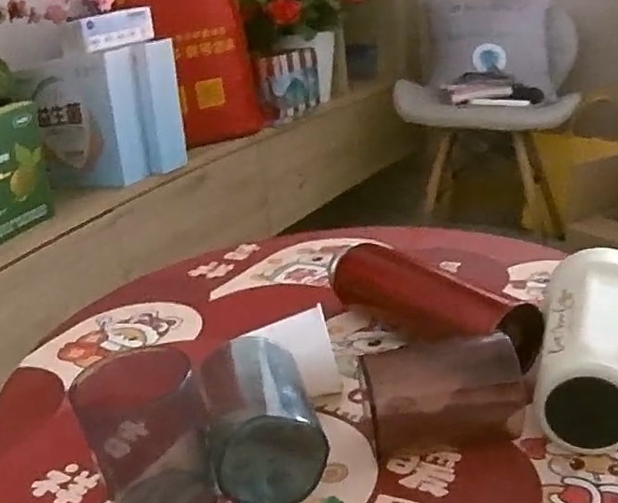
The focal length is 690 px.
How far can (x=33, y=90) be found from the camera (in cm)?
115.4

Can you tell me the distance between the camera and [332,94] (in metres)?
1.734

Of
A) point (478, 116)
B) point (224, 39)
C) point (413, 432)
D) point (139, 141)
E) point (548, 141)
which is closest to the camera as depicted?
point (413, 432)

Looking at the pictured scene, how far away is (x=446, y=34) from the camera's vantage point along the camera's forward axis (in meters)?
1.791

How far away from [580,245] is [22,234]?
1124 millimetres

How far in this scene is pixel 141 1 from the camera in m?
1.254

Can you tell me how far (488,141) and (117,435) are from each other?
5.937 feet

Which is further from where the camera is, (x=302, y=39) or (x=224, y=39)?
(x=302, y=39)

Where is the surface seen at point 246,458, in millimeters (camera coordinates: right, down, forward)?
(-34, 108, 353)

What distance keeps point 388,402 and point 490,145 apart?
1728 millimetres

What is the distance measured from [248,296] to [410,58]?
163.0 cm

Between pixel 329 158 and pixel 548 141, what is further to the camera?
pixel 548 141

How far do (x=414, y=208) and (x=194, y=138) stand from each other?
963mm

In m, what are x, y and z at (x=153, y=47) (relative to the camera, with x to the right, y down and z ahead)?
(-0.262, -0.350, 1.121)

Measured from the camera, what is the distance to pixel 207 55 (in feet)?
4.323

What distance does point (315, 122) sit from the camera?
1.616 m

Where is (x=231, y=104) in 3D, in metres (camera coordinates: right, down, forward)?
(-0.155, -0.295, 1.359)

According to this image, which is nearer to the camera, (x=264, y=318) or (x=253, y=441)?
(x=253, y=441)

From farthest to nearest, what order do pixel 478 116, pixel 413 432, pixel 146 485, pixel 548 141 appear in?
1. pixel 548 141
2. pixel 478 116
3. pixel 413 432
4. pixel 146 485

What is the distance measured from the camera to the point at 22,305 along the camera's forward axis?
0.946 meters

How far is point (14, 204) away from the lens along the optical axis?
96.1cm

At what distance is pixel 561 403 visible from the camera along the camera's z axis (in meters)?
0.371

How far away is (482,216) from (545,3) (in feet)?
2.219
